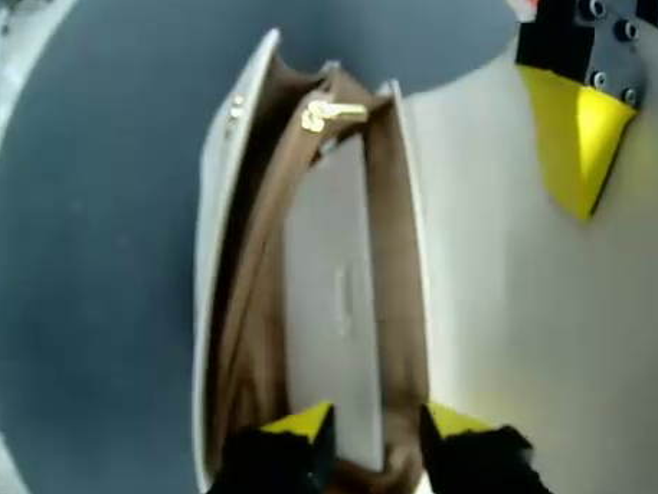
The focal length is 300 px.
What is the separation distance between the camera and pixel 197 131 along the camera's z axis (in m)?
0.21

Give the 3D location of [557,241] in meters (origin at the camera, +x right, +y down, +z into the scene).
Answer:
(0.068, -0.004, 0.074)

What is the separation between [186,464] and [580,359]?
250 millimetres

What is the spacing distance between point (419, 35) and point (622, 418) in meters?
0.39

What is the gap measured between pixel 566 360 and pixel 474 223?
58 millimetres

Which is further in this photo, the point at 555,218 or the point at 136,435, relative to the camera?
the point at 136,435

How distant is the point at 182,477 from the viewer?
0.545 feet

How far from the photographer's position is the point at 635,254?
0.05 m

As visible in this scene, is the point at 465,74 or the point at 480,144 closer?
the point at 480,144

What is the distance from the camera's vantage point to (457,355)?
0.332 ft

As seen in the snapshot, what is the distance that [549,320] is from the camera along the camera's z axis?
75mm

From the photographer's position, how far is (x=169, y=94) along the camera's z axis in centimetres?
20.1

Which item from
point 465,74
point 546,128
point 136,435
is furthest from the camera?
point 465,74

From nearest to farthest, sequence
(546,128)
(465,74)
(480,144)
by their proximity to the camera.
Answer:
1. (546,128)
2. (480,144)
3. (465,74)

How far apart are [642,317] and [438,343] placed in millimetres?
76

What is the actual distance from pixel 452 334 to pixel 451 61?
0.34 meters

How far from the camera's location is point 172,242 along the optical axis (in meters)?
0.19

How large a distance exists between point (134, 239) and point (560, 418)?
248mm

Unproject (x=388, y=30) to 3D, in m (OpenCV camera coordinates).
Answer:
(0.052, -0.241, 0.273)

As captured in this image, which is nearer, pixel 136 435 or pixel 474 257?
pixel 474 257

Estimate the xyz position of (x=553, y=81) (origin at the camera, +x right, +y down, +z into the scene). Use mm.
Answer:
(51, -44, 52)

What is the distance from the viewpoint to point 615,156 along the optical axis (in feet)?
0.17

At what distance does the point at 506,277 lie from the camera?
0.09m
